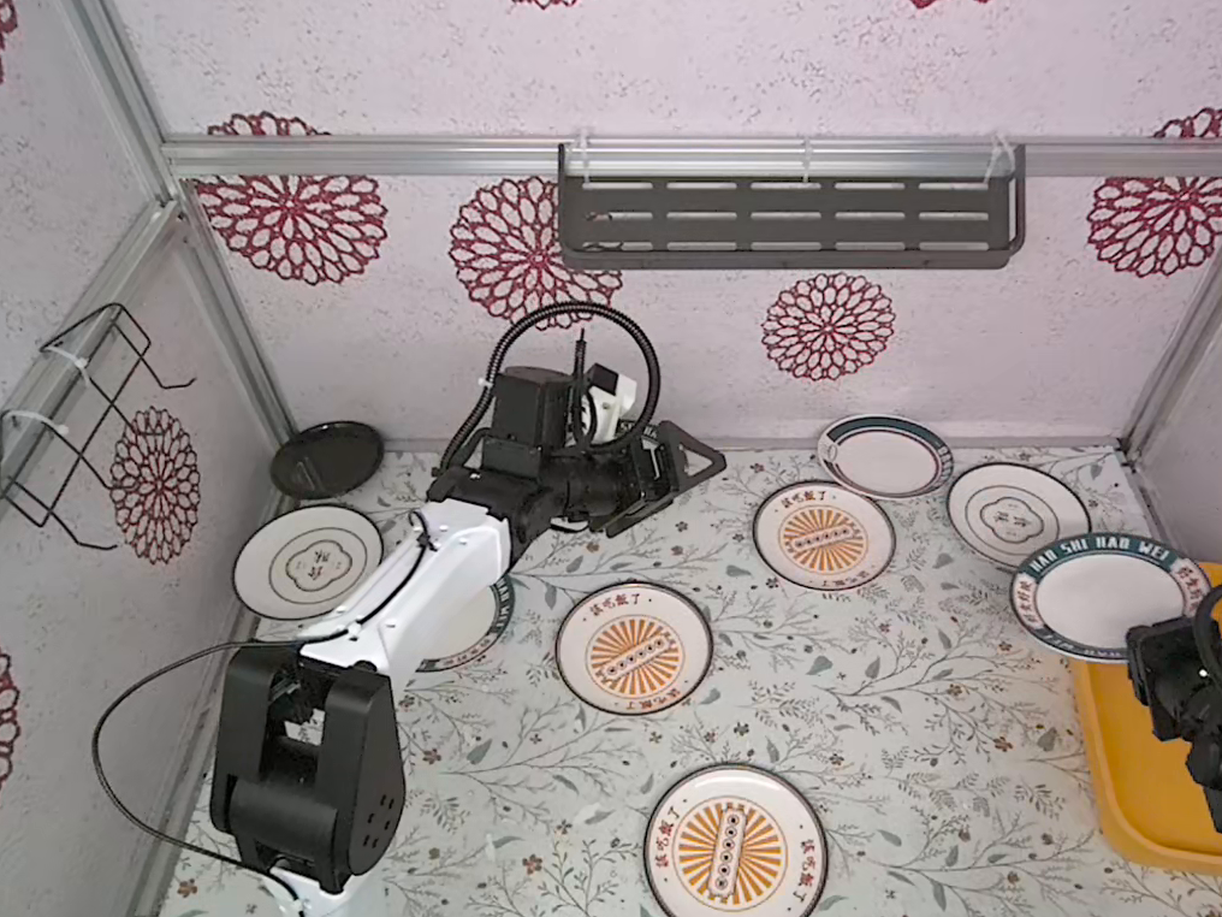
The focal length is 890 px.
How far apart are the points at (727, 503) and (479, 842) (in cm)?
52.6
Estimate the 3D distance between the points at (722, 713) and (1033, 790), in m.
0.332
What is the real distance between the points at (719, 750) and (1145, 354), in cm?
77.7
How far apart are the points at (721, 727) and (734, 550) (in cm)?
25.0
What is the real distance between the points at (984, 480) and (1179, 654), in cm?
47.2
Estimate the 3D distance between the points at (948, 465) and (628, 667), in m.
0.521
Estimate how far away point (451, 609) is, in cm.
61.1
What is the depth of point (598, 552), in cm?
112.9
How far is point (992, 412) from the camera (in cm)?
127.8
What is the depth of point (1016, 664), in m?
1.025
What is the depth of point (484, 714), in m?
0.980
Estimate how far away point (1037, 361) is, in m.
1.195
